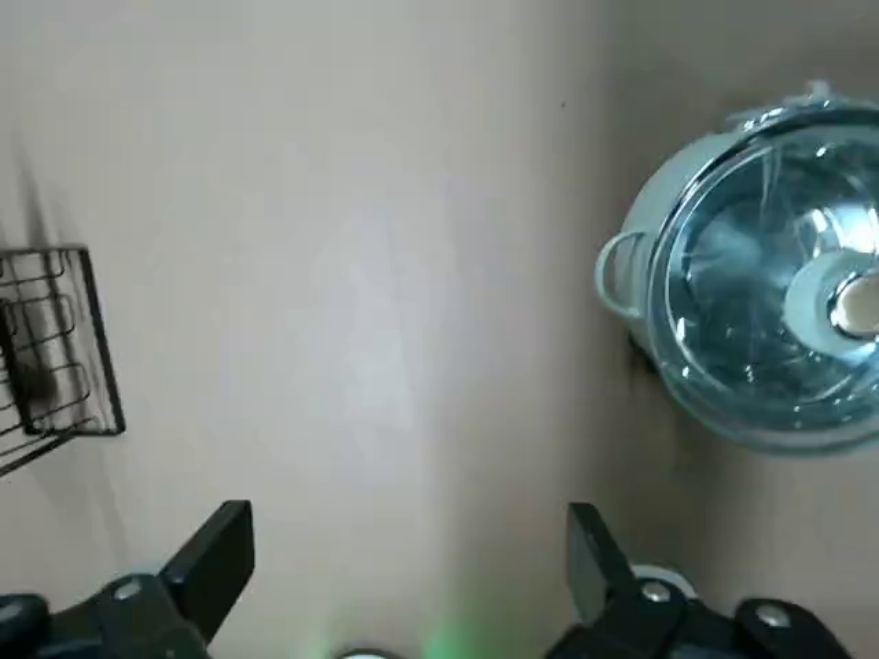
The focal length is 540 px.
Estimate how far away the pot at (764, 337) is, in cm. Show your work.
True span ≈ 25.5 cm
Edges: (736, 117), (736, 441)
Span in the image = 441 - 117 = 324 px
Distance from the camera = focal length * true span / span in the image = 540 * 25.5 / 324 = 42.5 cm
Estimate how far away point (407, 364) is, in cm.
58.5
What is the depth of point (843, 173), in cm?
43.0
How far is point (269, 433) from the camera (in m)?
0.629
